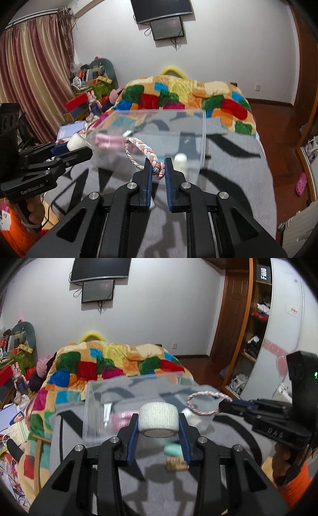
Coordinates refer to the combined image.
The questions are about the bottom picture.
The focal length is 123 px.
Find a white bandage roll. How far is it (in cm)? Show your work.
Position in the image: (158, 419)
Endpoints: (138, 419), (178, 419)
Size in the image = 178 - 138 = 40 px
Real size ≈ 3.6 cm
Distance from the camera = focal length · real size / size in the image = 123 · 3.6 / 40 = 11.1 cm
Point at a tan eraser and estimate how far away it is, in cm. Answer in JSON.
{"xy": [177, 464], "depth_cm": 17.8}
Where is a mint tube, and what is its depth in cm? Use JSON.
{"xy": [172, 451], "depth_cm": 20.2}
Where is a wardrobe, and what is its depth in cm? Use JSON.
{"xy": [256, 337], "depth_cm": 103.7}
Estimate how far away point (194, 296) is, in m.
1.564
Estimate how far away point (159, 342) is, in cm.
187.5
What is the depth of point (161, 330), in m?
1.747
